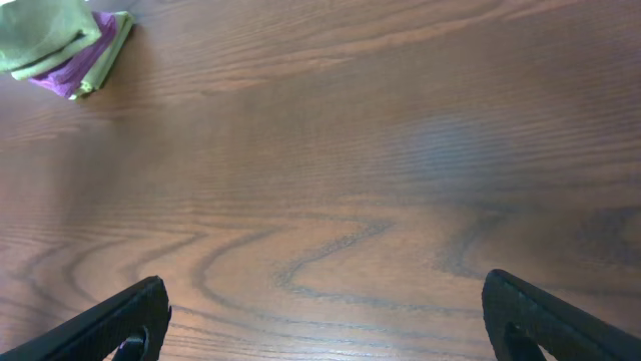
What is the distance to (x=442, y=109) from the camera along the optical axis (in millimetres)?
282

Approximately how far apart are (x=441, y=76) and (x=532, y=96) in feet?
0.246

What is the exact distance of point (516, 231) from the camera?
0.228 meters

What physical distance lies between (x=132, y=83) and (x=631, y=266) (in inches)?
23.58

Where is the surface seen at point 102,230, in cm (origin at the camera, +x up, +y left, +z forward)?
(-6.4, 26.9, 40.3)

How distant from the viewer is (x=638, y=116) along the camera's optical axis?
0.733 feet

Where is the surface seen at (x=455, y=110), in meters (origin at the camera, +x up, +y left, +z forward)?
(0.058, -0.118, 0.277)

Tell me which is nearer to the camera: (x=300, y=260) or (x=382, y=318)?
(x=382, y=318)

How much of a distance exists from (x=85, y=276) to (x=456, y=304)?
409 mm

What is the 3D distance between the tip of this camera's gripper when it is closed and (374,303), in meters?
0.171

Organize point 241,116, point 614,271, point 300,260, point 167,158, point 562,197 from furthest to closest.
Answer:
point 167,158 > point 241,116 > point 300,260 > point 562,197 > point 614,271

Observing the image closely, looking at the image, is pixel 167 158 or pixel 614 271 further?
pixel 167 158

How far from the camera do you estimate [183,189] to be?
0.373 m

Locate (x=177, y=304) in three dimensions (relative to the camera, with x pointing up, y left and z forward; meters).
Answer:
(-0.124, 0.138, 0.319)

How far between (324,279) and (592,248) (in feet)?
0.615

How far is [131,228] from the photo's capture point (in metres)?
0.384

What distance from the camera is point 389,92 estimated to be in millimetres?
310

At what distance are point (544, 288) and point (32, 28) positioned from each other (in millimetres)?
666

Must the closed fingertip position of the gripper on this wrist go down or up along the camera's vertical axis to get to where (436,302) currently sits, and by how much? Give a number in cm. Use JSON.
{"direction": "down", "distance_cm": 5.3}

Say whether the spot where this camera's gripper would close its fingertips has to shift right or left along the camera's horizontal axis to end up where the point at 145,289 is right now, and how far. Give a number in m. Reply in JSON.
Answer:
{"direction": "left", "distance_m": 0.046}

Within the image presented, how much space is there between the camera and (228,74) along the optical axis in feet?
1.356

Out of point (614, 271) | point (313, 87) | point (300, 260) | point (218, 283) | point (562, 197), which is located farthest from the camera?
point (313, 87)

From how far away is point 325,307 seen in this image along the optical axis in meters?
0.262

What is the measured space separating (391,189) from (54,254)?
0.444 meters

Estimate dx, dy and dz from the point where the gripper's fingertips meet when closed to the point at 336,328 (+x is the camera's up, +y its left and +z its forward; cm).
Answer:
(-8.2, -1.5, 15.8)

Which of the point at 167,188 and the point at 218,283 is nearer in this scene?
the point at 218,283

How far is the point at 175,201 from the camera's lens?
372mm
